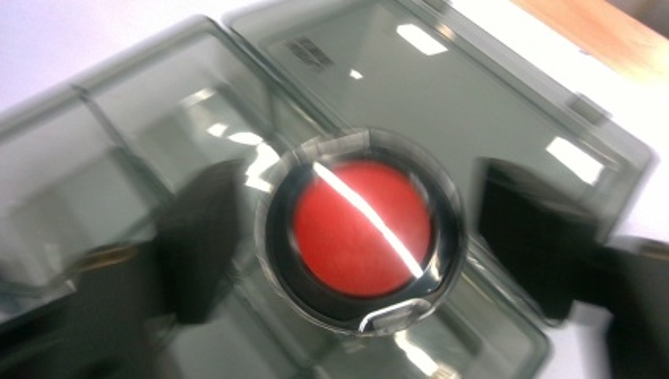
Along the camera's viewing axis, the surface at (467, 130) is 19.4 cm out.
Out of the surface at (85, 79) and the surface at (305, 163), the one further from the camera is the surface at (85, 79).
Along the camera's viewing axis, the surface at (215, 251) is 7.5 cm out.
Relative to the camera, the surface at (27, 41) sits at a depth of 20.1 cm.
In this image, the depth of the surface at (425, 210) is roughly 8.9 cm.
